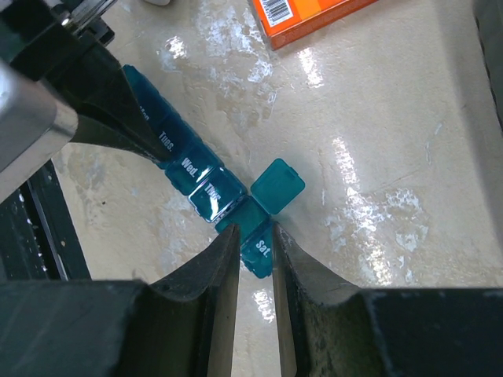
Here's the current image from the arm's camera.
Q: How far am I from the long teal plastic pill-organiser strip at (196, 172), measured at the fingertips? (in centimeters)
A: 10.7
